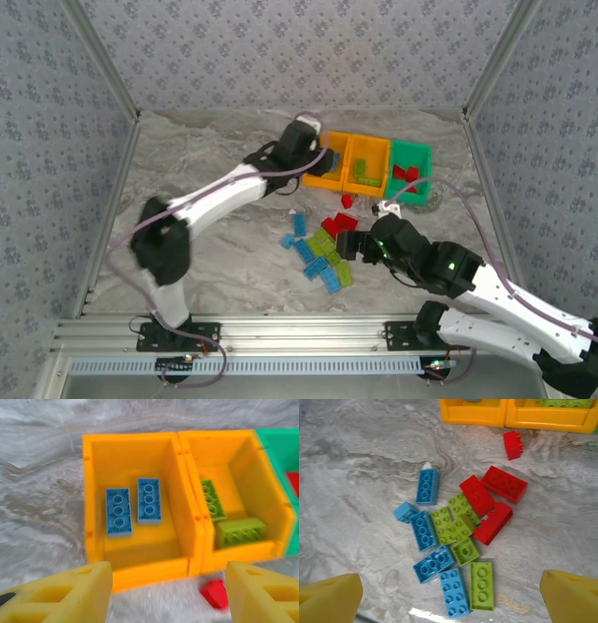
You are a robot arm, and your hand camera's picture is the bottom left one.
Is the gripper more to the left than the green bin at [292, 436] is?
Yes
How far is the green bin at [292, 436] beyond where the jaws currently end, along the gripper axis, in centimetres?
27.3 cm from the fingertips.
